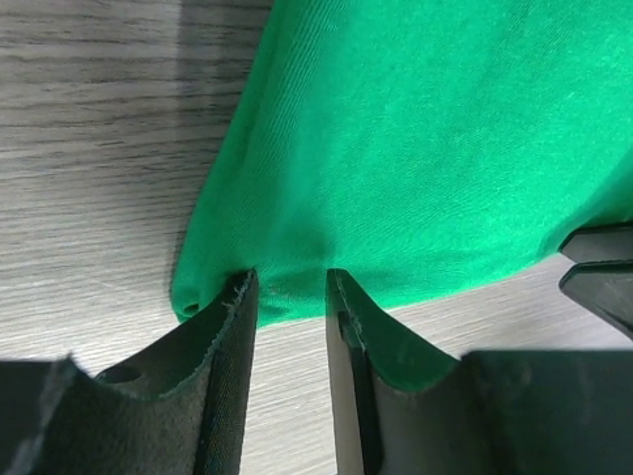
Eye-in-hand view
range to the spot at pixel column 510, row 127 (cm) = 14.9
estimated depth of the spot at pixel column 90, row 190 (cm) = 10.7
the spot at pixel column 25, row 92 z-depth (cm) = 8.7
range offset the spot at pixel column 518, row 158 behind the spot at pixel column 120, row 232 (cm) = 4.3
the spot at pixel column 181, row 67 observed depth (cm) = 9.7
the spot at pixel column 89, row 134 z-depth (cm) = 9.8
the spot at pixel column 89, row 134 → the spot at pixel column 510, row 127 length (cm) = 11.4
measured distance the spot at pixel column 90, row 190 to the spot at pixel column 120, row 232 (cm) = 1.5
